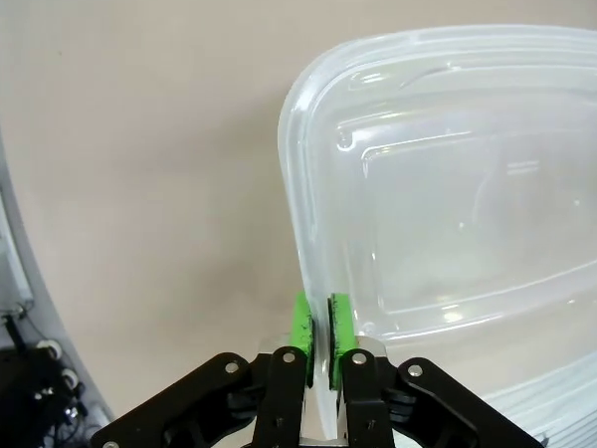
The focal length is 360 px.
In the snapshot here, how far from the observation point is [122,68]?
0.659 ft

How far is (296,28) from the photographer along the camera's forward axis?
0.214m

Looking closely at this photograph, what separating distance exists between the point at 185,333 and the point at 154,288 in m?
0.039

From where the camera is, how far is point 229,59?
8.37 inches

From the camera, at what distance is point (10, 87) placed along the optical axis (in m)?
0.187

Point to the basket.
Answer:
[460, 185]

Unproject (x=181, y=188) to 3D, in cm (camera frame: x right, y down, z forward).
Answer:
(-7.5, -2.3, 22.3)

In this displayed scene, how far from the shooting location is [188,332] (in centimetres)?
23.8

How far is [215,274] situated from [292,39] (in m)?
0.164

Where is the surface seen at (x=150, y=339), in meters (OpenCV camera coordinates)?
(-0.105, 0.083, 0.234)

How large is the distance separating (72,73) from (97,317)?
0.172 metres

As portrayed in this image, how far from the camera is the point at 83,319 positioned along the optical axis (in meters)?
0.224

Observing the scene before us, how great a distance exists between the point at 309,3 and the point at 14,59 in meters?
0.219

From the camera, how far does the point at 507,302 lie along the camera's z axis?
23.1 cm

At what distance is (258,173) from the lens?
0.227 metres
